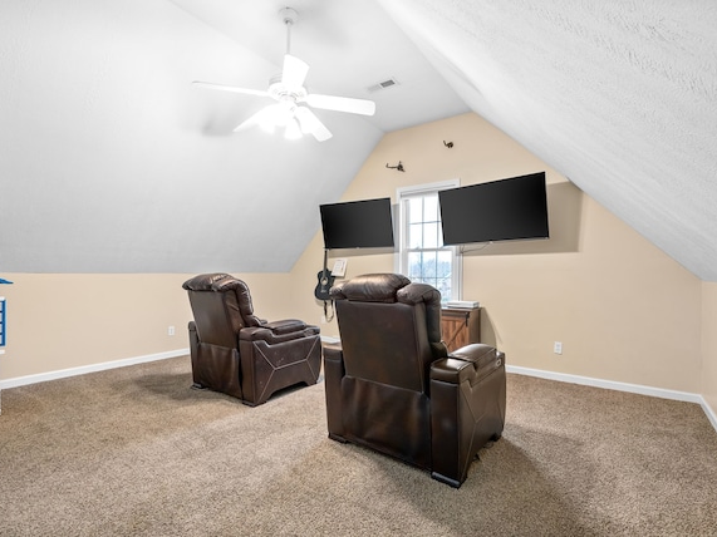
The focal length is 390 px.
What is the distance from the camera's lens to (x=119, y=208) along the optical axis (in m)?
3.99

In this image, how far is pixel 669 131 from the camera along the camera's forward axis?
3.29 feet

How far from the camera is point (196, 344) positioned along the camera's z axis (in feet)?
12.4

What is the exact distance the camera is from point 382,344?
7.34 ft

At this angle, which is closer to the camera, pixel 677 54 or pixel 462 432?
pixel 677 54

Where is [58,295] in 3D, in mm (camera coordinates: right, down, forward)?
(-3252, 293, 4247)

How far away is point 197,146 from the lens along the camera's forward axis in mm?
3903

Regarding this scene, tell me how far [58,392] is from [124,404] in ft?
2.99

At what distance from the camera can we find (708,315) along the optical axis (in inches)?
124

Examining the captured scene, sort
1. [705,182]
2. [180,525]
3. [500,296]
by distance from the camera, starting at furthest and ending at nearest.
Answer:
1. [500,296]
2. [180,525]
3. [705,182]

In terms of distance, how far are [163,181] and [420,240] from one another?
123 inches

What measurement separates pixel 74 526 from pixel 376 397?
61.5 inches

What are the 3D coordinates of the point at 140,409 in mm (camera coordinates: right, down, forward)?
(-1800, 1166, 3223)

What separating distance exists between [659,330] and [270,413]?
360 centimetres

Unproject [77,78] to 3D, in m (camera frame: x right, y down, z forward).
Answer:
(-2.05, -1.39, 2.86)

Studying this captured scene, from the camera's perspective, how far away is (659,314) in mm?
3587

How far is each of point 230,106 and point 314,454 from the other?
3154 millimetres

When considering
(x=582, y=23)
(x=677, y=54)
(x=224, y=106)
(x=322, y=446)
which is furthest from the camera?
(x=224, y=106)

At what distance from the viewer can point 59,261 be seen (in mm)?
4144

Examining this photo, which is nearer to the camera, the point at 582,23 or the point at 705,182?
the point at 582,23

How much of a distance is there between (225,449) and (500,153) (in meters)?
4.06

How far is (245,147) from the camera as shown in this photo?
4.26 metres

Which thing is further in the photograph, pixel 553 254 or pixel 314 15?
pixel 553 254
